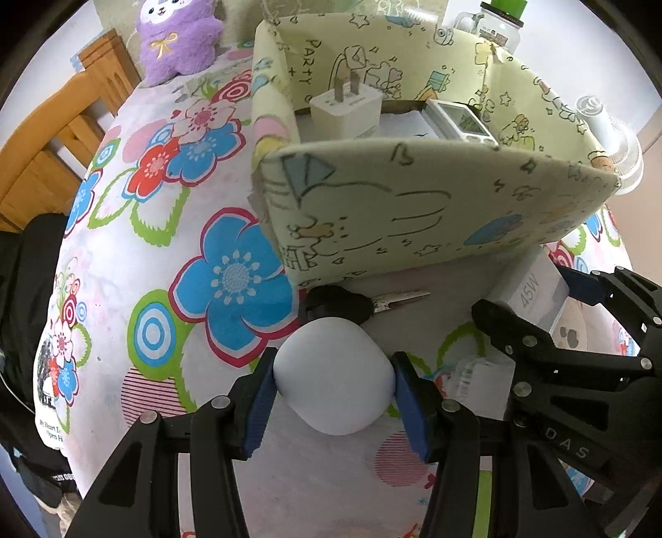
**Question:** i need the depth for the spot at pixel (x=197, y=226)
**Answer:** 0.148 meters

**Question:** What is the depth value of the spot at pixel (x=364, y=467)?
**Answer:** 0.114 meters

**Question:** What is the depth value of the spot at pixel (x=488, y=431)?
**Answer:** 0.061 meters

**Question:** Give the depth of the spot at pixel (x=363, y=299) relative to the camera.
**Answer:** 0.136 meters

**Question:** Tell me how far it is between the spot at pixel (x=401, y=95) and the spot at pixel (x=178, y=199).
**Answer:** 0.192 meters

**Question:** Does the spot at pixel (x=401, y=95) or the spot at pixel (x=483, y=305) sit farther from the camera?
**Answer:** the spot at pixel (x=401, y=95)

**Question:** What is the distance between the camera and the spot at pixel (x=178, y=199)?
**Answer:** 0.154 meters

